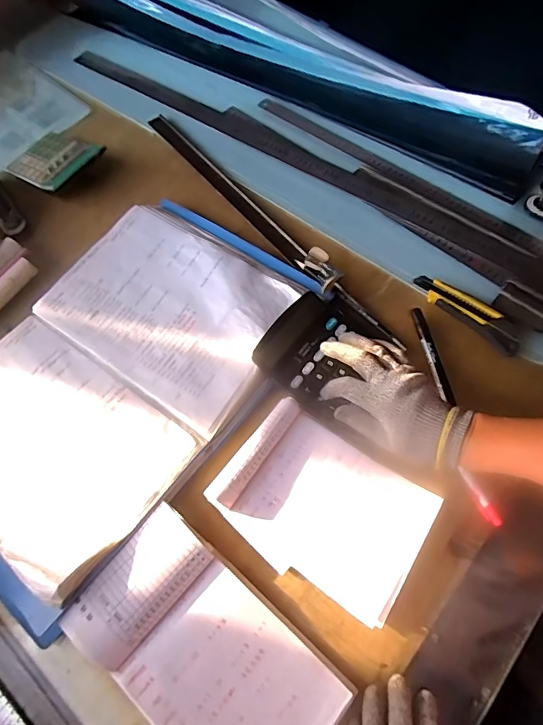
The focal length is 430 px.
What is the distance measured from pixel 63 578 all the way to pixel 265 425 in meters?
0.242

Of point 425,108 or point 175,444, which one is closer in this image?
point 175,444

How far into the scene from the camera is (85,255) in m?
0.608

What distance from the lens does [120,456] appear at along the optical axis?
482 millimetres

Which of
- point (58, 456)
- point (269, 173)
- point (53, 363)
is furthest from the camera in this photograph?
point (269, 173)

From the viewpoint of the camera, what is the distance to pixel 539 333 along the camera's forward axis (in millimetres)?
527

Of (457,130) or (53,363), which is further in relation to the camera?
(457,130)

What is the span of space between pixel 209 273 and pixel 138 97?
0.425 metres

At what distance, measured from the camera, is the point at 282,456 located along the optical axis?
474 mm

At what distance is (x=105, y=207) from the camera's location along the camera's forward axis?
687 mm

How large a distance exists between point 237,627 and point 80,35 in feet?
3.275

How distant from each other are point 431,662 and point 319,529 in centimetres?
29.4

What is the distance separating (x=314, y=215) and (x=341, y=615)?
0.520 m

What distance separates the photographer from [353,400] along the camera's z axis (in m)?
0.431

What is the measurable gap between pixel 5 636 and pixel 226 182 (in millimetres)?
638

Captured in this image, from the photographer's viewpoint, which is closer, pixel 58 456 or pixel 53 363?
pixel 58 456

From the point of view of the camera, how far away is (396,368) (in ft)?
1.460

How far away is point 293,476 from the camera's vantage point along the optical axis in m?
0.465

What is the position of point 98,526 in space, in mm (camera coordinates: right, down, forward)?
(-175, 167, 438)

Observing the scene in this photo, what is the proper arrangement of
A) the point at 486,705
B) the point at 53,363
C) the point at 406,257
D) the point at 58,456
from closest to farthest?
the point at 486,705 → the point at 58,456 → the point at 53,363 → the point at 406,257

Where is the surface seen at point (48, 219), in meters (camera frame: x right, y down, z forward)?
(-0.340, -0.217, 0.681)

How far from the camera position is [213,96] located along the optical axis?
31.18 inches

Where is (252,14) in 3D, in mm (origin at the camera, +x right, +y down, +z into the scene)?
(-35, -656, 850)
